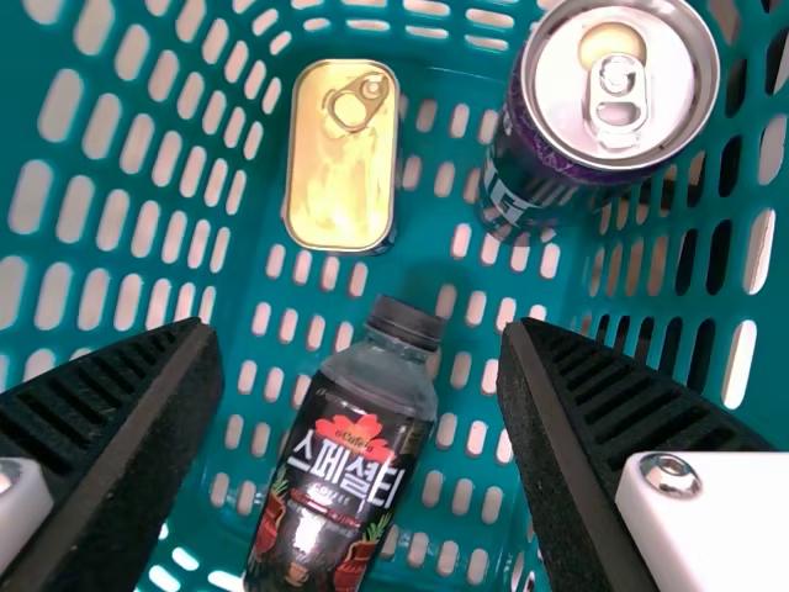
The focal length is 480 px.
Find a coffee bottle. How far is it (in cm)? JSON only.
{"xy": [344, 461], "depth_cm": 22.1}
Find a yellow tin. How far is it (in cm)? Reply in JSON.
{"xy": [347, 156], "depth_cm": 24.8}
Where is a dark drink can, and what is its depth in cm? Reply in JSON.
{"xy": [581, 116], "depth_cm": 14.0}
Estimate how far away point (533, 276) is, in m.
0.286
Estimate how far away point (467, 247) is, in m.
0.290
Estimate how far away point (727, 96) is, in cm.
16.7
